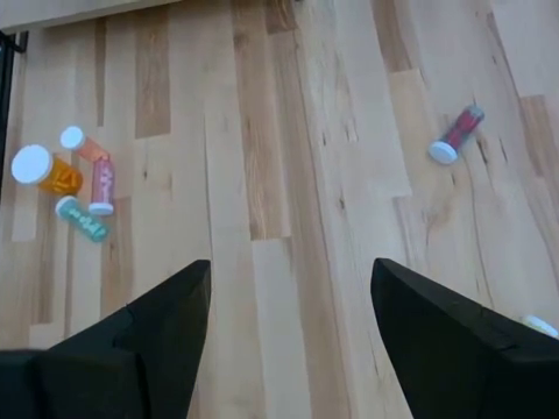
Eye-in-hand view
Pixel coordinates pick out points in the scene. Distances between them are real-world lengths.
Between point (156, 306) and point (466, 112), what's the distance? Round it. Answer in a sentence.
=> That's roughly 42 cm.
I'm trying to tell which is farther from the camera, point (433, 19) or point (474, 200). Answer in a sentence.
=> Point (433, 19) is the farther one.
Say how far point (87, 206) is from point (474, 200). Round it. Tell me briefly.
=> Around 43 cm, point to point.
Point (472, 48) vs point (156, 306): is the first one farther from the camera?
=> yep
